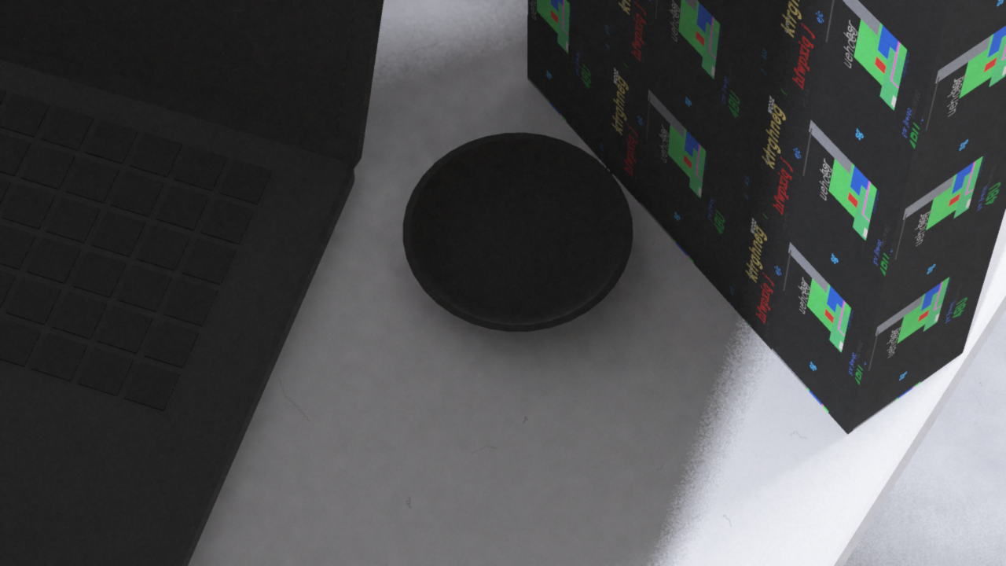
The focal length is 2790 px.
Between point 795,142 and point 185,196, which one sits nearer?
point 795,142

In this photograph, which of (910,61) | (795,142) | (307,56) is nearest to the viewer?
(910,61)

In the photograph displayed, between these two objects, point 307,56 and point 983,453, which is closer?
point 307,56

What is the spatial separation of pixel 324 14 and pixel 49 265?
144mm

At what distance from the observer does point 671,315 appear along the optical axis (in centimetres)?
107.9

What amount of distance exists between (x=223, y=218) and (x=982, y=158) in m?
0.314

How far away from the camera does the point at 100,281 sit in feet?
3.518

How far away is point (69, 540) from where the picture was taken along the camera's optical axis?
1.021m

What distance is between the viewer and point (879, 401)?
1047 millimetres

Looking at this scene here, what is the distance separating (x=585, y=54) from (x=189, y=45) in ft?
0.516

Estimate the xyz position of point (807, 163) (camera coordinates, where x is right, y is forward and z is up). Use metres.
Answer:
(0.103, 0.948, 0.041)

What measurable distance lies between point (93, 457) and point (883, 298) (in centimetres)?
29.9

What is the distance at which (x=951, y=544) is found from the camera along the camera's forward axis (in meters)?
1.710

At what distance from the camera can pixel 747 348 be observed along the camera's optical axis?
1072mm

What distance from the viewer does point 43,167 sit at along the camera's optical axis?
1098 millimetres

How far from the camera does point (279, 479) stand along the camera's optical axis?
3.431 ft

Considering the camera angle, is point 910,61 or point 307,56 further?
point 307,56

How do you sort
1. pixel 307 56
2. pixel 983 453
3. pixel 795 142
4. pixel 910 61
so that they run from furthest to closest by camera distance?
pixel 983 453 → pixel 307 56 → pixel 795 142 → pixel 910 61

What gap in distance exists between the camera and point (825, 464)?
41.24 inches

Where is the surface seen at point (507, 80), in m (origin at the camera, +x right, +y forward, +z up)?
(0.002, 1.132, 0.082)

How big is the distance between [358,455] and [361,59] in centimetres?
15.2

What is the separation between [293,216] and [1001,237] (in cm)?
27.7

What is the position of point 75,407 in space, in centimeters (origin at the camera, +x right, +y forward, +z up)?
(-16.0, 104.7, -4.7)
